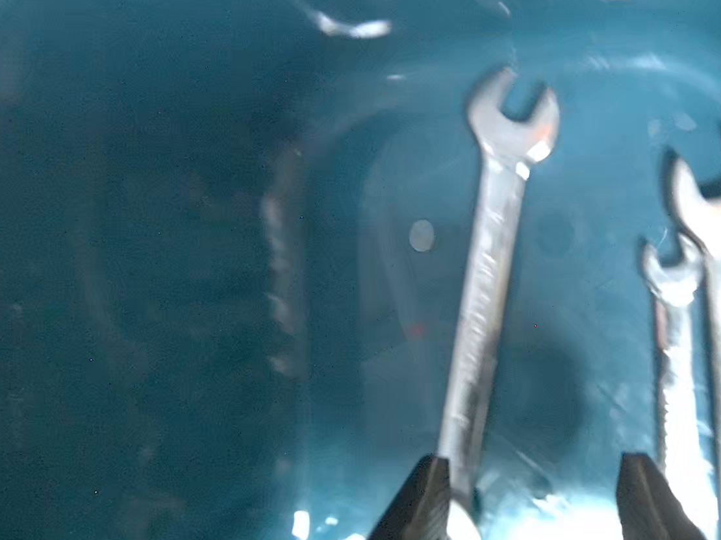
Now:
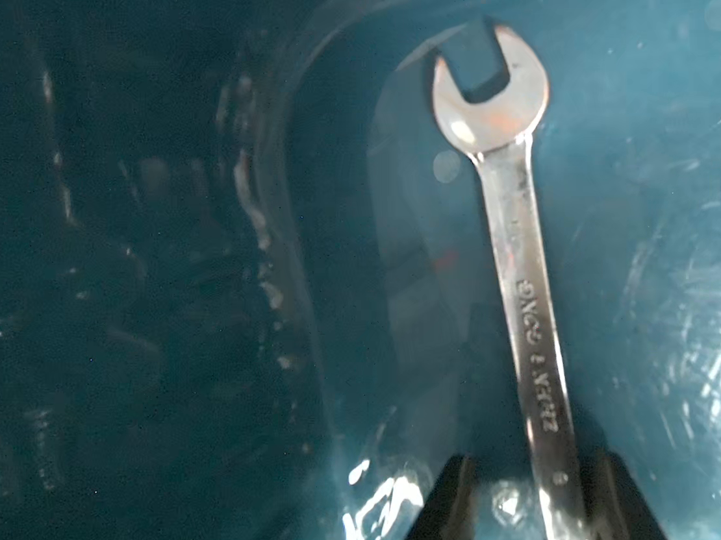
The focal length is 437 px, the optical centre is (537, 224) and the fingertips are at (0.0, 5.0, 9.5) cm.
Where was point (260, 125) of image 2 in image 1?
[290, 177]
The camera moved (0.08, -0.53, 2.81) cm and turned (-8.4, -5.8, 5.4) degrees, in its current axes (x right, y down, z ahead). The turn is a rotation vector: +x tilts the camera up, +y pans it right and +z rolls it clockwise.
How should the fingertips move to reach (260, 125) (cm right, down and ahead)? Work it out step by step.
Match in image 1: (290, 177)
Lens distortion: small
Without the rotation = (290, 177) rotated by (8.4, 5.8, -5.4) degrees = (335, 136)
Disparity in x = 335 - 260 = 75 px
Pixels from centre = 335 - 537 = -202 px
Depth = (focal length * move right - pixels from centre * move ahead) / disparity = (437 * 0.08 - (-202) * 2.81) / 75 = (34.96 - (-567.62)) / 75 = 602.58 / 75 = 8.0 cm
Right of the camera = (x - centre x) * depth / focal length = (260 - 537) * 8.0 / 437 = -5.1 cm
Down from the camera = (y - centre y) * depth / focal length = (125 - 224) * 8.0 / 437 = -1.8 cm
From the fingertips = (right, down, depth) - fingertips = (-5.1, -1.8, 8.0) - (0.0, 5.0, 9.5) = (-5.1, -6.8, -1.5) cm
Would the fingertips close on that exact spot? no
